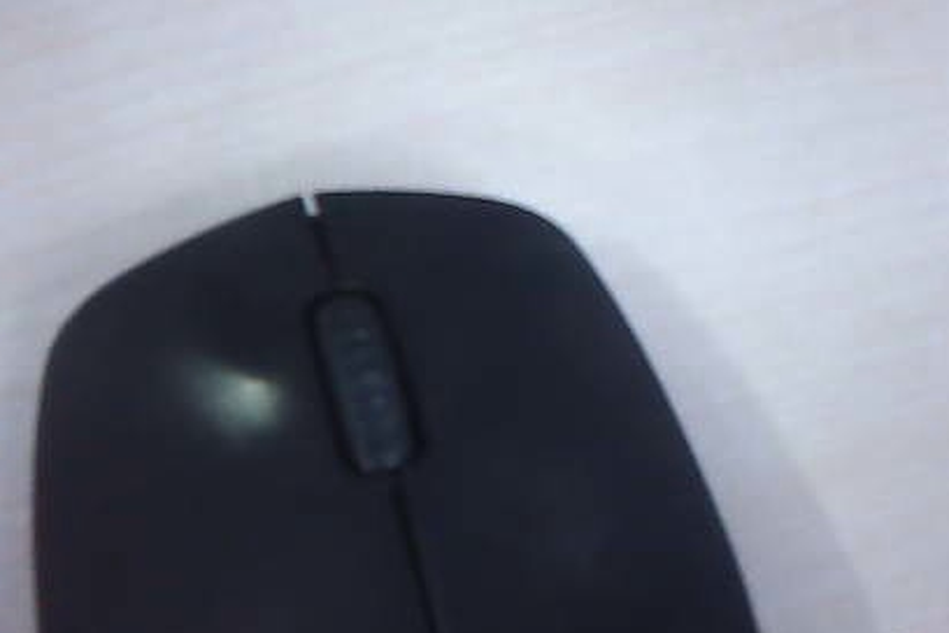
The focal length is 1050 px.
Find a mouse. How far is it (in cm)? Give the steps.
Pixel: (396, 541)
Endpoints: (36, 492), (708, 492)
Size in pixels = 708 - 36 = 672 px
Real size: about 6.3 cm
Depth = focal length * real size / size in pixels = 1050 * 6.3 / 672 = 9.8 cm
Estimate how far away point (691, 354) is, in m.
0.135
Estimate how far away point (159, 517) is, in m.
0.091
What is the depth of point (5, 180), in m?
0.123
